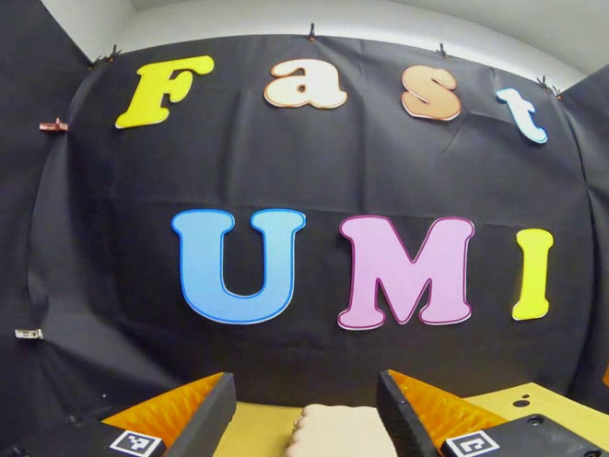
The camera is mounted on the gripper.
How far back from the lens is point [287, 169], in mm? 758 millimetres
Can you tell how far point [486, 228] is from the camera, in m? 0.714 metres
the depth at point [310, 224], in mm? 732 millimetres
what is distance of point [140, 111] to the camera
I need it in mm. 795 millimetres
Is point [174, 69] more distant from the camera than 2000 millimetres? no
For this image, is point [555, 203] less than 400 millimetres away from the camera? no
